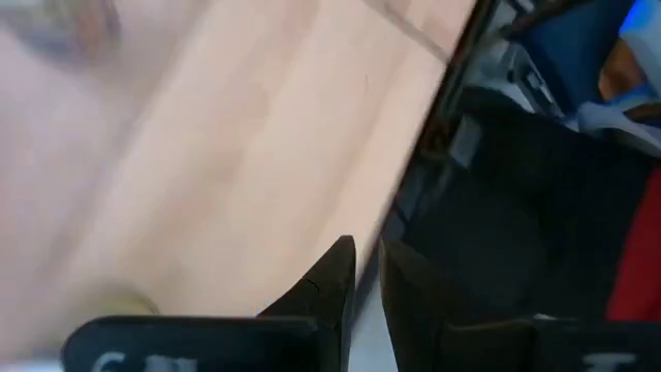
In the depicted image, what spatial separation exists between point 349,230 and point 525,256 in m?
0.36

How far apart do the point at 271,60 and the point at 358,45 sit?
7.8cm

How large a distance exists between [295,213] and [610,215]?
0.51 meters

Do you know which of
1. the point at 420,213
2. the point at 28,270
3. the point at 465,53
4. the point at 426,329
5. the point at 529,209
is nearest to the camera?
the point at 426,329

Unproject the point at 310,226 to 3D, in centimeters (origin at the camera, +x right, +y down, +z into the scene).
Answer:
(-1.9, 3.0, 26.8)

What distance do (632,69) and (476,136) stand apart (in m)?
0.89

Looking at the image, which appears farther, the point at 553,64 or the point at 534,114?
the point at 553,64

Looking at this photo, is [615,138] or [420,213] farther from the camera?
[615,138]

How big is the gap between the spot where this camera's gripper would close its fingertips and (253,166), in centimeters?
16.1

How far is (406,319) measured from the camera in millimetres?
76

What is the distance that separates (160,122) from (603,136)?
2.297 ft

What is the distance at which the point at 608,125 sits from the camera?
1.916ft

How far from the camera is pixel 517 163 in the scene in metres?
0.54

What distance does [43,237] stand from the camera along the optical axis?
24.0cm

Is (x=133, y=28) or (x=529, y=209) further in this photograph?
(x=529, y=209)

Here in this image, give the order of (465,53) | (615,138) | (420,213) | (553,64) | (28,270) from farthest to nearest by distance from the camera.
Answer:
1. (553,64)
2. (615,138)
3. (465,53)
4. (420,213)
5. (28,270)

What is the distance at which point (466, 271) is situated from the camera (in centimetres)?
49.0

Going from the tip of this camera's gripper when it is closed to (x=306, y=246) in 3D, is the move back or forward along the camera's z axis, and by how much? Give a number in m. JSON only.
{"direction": "forward", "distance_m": 0.158}

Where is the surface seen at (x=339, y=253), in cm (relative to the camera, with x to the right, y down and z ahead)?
(0.2, 1.7, 8.9)

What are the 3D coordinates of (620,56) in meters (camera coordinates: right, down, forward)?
(0.769, -0.357, 0.887)

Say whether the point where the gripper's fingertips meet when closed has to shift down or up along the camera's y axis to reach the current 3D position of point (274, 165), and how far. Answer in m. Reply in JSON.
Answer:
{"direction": "up", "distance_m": 0.037}

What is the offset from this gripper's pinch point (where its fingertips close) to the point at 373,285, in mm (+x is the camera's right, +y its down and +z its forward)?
(31, 79, 232)

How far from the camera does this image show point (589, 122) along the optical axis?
607 millimetres

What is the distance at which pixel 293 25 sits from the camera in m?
0.26

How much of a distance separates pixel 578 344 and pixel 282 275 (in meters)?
0.24

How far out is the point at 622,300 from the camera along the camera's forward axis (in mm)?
494

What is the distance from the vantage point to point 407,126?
301 millimetres
